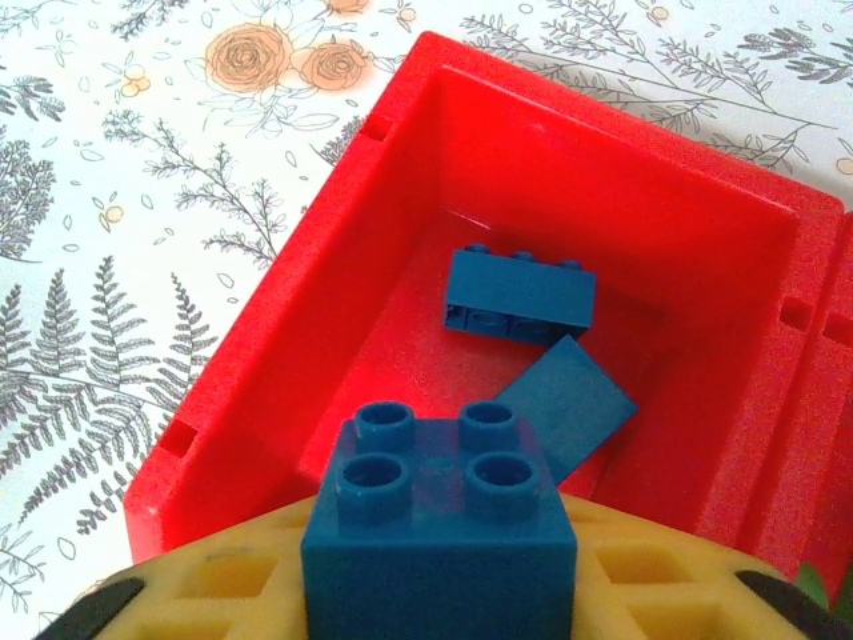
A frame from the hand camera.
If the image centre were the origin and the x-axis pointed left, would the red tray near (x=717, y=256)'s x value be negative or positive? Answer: negative
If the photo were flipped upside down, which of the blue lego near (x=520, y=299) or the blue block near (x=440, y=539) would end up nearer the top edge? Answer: the blue block
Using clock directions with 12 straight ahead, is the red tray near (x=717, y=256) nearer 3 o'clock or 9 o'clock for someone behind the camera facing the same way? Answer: 3 o'clock
